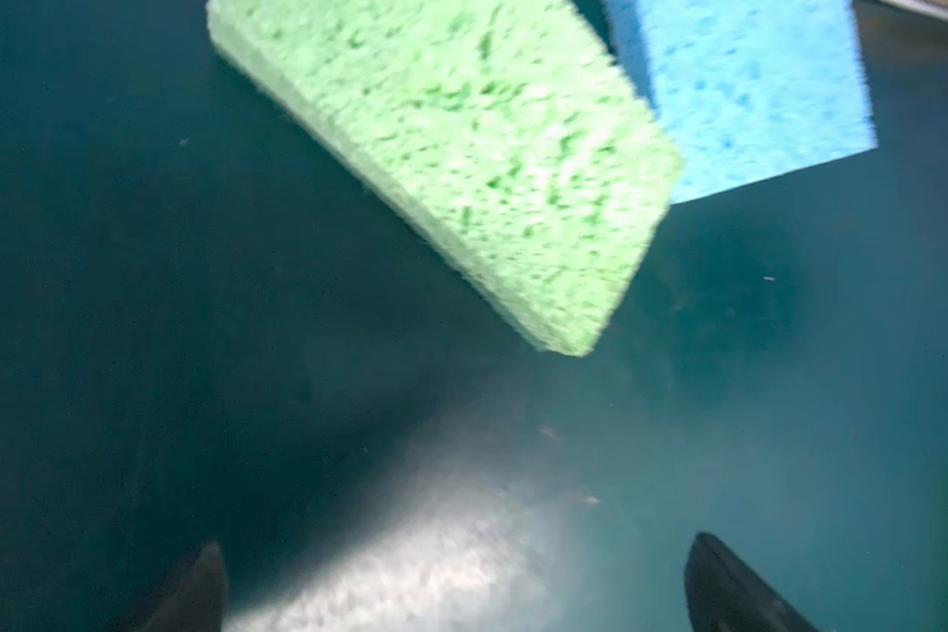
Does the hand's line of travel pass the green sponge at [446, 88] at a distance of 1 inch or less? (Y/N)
N
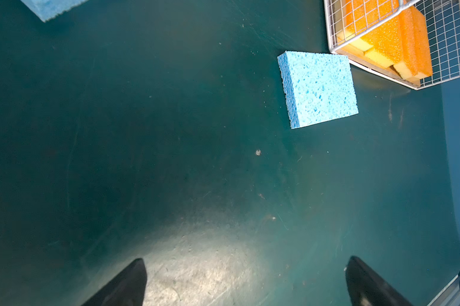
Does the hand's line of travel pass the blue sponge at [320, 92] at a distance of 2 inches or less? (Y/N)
N
